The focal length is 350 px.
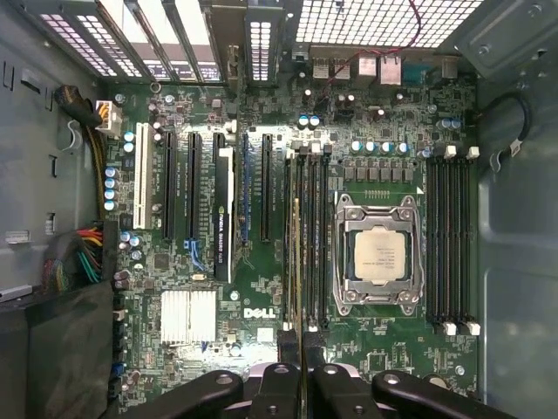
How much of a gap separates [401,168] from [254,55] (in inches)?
6.08

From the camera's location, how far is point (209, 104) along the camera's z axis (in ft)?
0.964

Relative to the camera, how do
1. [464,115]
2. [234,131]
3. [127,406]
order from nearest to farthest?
1. [234,131]
2. [127,406]
3. [464,115]

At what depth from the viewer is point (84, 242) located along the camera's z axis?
0.246 meters

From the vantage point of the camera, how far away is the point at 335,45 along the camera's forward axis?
0.871 feet

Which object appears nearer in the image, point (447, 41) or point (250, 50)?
point (250, 50)

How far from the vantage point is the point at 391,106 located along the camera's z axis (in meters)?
0.302

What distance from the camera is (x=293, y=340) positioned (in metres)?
0.152

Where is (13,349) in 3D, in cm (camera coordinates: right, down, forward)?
(-12.8, 6.5, 16.4)

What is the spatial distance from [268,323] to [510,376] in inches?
7.71

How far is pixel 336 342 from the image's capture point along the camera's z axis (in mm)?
292

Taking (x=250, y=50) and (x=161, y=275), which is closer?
(x=250, y=50)

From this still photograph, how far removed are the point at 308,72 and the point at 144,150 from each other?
0.498ft

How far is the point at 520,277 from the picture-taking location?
255 millimetres

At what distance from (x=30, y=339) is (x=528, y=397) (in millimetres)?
330

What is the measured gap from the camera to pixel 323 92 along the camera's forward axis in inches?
11.73

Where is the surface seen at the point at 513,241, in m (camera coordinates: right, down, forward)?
(0.181, 0.021, 0.263)

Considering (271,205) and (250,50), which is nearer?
(250,50)

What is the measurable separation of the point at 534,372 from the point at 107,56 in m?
0.383

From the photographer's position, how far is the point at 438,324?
285 millimetres

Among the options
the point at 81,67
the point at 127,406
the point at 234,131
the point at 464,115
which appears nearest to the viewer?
the point at 234,131

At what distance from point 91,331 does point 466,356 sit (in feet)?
0.987

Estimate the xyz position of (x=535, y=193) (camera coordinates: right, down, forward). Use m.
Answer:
(0.184, -0.015, 0.244)
